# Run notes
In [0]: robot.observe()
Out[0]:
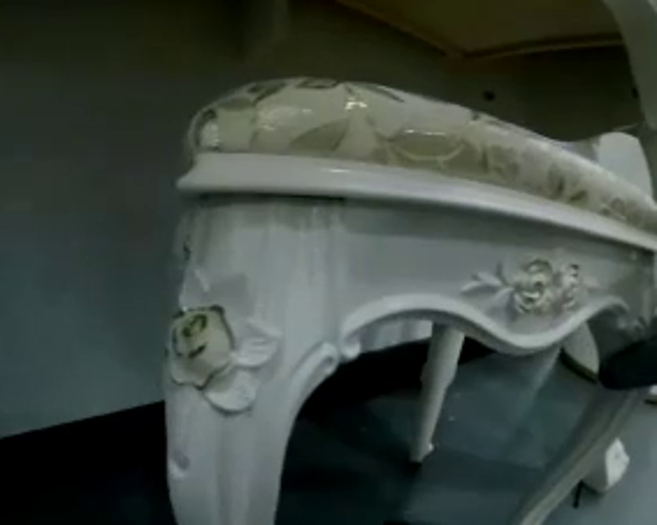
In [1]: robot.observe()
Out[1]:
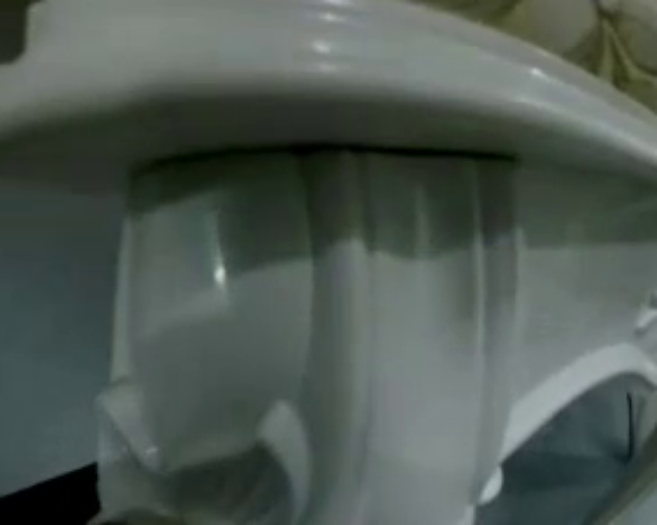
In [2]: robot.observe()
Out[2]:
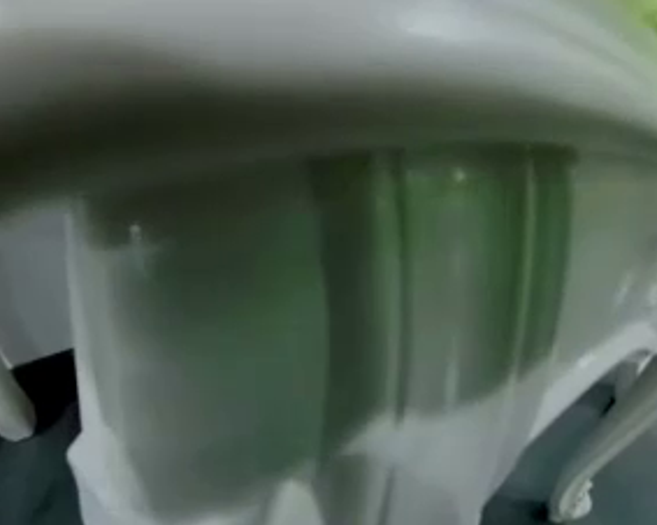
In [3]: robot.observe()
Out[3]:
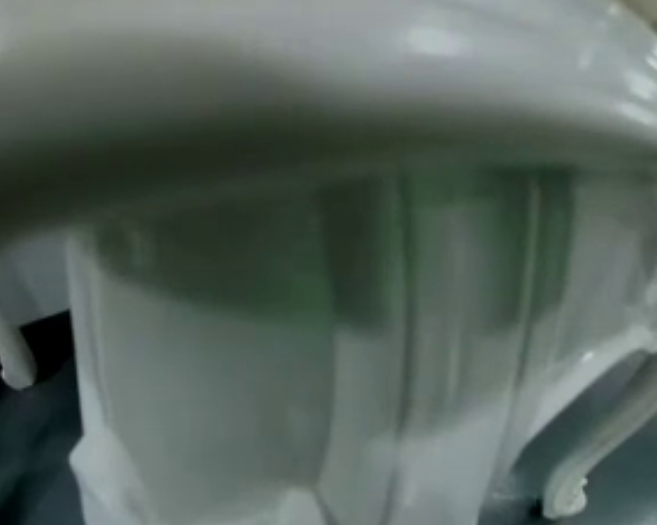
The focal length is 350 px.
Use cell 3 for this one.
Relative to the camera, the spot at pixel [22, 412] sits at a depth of 42 cm.
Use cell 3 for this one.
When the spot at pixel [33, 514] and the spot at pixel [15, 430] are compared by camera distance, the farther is the spot at pixel [15, 430].
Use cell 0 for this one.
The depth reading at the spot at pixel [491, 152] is 14 cm.
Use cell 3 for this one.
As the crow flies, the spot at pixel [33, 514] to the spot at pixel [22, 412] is 22 cm.
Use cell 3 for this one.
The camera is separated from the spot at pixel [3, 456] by 34 cm.
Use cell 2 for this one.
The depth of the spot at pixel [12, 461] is 36 cm.
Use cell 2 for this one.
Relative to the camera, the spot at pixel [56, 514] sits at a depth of 30 cm.
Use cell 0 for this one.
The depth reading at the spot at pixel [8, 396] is 30 cm.
